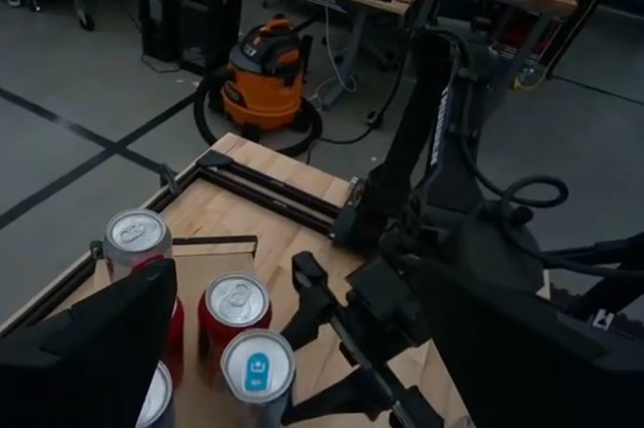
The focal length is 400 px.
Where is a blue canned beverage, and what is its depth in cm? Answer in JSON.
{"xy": [257, 358], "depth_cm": 28.7}
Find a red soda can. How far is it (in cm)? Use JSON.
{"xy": [137, 236], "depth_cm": 37.0}
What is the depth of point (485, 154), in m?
2.569
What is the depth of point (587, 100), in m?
3.461
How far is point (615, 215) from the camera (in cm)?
227.9
